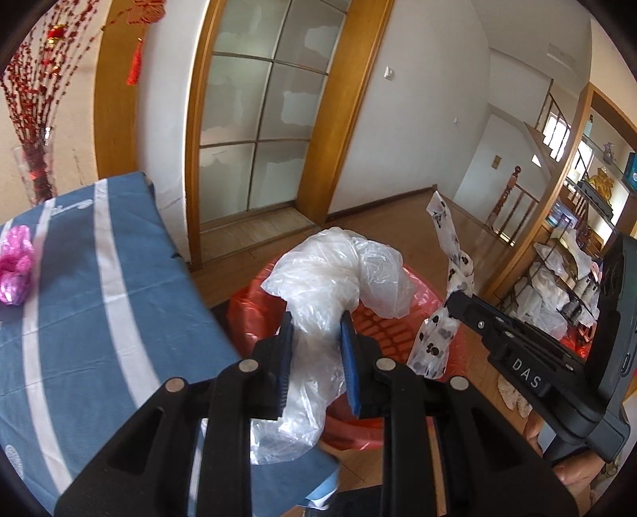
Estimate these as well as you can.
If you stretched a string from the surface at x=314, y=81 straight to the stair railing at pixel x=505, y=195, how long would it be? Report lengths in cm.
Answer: The distance is about 296.4 centimetres.
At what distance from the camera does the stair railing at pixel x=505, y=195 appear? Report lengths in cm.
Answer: It's 256.7 centimetres away.
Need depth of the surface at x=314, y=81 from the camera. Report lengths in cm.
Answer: Roughly 124.3 centimetres from the viewpoint.
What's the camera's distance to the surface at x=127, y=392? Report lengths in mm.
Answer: Approximately 129 millimetres.
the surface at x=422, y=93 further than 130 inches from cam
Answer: No.
